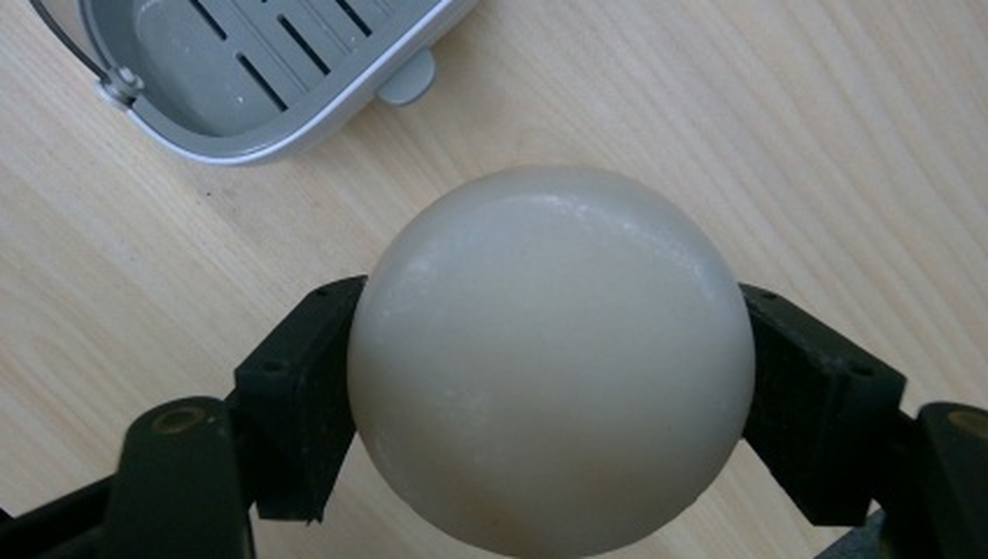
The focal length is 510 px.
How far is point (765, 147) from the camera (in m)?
0.194
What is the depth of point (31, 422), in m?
0.198
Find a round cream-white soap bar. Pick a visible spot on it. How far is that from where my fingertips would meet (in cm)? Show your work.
Where the fingertips would meet: at (533, 308), depth ≈ 11.2 cm
Round cream-white soap bar: at (553, 350), depth ≈ 7.4 cm
Forward = object depth − fingertip depth = 7.4 − 11.2 = -3.8 cm
Right of the fingertips ≈ 0.0 cm
Down from the fingertips ≈ 0.4 cm
Total distance = √(forward² + right² + down²) = √((-3.8)² + 0.0² + 0.4²) = 3.8 cm
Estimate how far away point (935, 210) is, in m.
0.201
